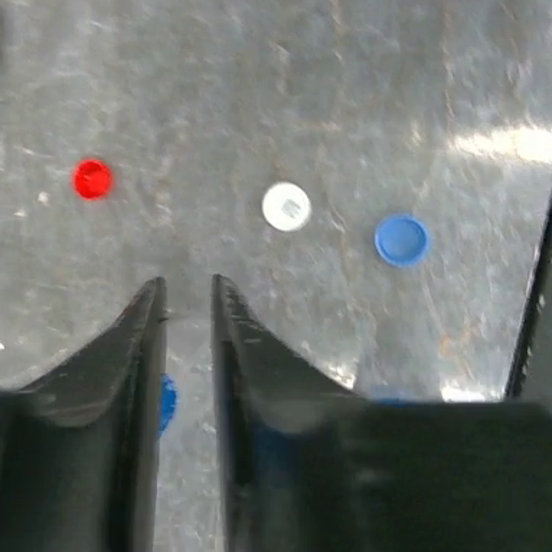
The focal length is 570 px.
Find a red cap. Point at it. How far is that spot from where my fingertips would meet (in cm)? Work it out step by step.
Where the fingertips would meet: pixel (187, 284), depth ≈ 14.9 cm
Red cap: pixel (91, 176), depth ≈ 43.7 cm
Forward = object depth - fingertip depth = 43.7 - 14.9 = 28.8 cm
Right of the fingertips ≈ -7.7 cm
Down from the fingertips ≈ -4.7 cm
Total distance = sqrt(forward^2 + right^2 + down^2) = sqrt(28.8^2 + (-7.7)^2 + (-4.7)^2) = 30.2 cm
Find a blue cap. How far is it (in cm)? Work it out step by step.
Location: (402, 237)
Edge pixels: (375, 241), (430, 241)
Apparent span = 430 - 375 = 55 px
Real span ≈ 3.4 cm
Distance from the camera = focal length * real span / apparent span = 570 * 3.4 / 55 = 35.2 cm
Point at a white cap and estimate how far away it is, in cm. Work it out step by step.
Location: (287, 205)
Edge pixels: (286, 182), (286, 231)
Apparent span = 231 - 182 = 49 px
Real span ≈ 3.4 cm
Distance from the camera = focal length * real span / apparent span = 570 * 3.4 / 49 = 39.6 cm
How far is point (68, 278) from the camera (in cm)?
44.8
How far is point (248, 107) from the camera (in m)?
0.400
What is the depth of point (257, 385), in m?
0.078
